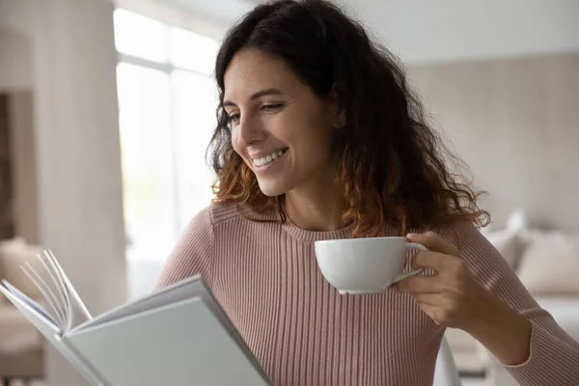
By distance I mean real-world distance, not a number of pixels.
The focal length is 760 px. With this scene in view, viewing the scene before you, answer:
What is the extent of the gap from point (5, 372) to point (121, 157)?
52.4 inches

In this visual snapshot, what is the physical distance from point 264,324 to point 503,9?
480 centimetres

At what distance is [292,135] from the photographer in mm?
1329

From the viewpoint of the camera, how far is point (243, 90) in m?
1.32

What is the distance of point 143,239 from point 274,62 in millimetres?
4490

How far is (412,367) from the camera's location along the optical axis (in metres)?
1.35

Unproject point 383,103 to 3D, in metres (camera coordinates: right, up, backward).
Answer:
(0.18, 0.17, -1.44)

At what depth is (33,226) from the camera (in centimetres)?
337

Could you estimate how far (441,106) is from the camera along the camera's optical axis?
18.8ft

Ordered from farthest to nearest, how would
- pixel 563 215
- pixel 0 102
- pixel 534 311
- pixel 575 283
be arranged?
pixel 563 215 → pixel 575 283 → pixel 0 102 → pixel 534 311

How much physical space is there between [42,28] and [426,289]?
2960 mm

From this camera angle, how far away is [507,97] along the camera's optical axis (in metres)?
5.64

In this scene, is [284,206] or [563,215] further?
[563,215]

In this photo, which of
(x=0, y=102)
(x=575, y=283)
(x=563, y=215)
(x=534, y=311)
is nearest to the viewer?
(x=534, y=311)

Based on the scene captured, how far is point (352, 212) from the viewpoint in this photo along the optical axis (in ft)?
4.60

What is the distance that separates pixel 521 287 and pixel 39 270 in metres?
2.53

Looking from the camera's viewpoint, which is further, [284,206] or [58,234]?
[58,234]

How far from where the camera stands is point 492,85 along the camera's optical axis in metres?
5.67

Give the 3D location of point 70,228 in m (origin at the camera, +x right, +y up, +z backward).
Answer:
(-1.04, -0.17, -3.65)

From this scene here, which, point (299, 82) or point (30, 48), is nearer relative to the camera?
point (299, 82)

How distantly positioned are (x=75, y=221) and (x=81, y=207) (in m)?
0.08

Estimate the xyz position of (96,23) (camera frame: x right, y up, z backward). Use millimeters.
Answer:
(-998, 878, -3955)

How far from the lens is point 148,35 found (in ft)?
17.9
